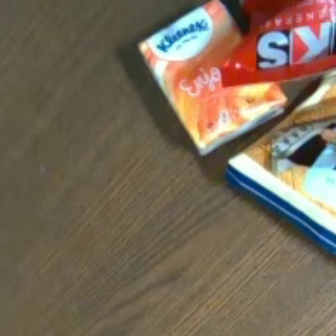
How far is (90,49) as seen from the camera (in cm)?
38.4

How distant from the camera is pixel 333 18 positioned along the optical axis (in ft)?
0.973

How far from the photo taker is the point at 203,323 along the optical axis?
347 mm

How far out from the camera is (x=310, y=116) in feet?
1.089

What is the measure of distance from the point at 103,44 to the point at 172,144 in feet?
0.274

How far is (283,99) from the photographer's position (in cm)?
33.7

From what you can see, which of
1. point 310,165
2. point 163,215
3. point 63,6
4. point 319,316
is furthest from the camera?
point 63,6

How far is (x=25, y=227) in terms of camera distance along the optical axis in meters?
0.375

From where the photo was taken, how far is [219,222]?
1.160ft

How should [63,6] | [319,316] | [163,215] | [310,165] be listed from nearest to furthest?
[310,165]
[319,316]
[163,215]
[63,6]

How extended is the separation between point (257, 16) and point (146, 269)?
0.160m

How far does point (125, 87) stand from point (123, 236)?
97 millimetres

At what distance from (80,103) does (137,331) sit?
0.506ft

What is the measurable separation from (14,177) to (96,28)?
0.114 meters

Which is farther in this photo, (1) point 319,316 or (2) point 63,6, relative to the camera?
(2) point 63,6

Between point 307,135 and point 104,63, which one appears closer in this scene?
point 307,135

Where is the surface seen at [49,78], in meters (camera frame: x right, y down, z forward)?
(-0.082, -0.062, 0.387)

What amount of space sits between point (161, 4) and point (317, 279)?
19.3 cm

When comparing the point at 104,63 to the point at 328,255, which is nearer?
the point at 328,255

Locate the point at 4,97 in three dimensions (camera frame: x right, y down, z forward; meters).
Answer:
(-0.115, -0.051, 0.391)

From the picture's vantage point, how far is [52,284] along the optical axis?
14.39 inches

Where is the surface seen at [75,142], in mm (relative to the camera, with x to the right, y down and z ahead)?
(-62, -17, 377)

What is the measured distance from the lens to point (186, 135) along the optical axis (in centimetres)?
36.5
